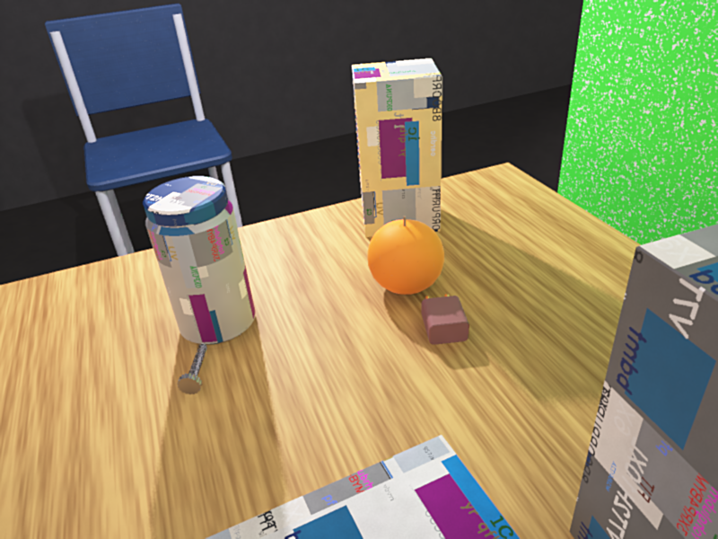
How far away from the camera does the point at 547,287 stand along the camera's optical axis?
56.5cm

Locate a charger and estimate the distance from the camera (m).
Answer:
(444, 320), 0.499 m

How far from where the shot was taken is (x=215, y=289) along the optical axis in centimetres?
49.2

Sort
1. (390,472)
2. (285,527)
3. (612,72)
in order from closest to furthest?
(285,527), (390,472), (612,72)

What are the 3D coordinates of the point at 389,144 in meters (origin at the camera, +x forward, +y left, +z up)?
(0.606, -0.032, 0.132)

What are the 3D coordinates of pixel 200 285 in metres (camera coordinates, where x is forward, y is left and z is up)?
(0.485, 0.134, -0.013)

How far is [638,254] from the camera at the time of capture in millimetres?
240

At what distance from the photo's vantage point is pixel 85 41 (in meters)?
1.851

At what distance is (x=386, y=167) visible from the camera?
2.036 ft

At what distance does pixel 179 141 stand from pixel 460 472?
178.2cm

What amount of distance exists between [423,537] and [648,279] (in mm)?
218

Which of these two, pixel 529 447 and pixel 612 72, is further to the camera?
pixel 612 72

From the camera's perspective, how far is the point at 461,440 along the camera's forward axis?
419 mm

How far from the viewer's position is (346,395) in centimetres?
46.4

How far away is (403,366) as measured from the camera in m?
0.488

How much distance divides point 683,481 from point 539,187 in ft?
1.779

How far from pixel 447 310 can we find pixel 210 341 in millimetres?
215

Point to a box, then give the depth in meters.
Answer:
[398, 142], 0.605 meters
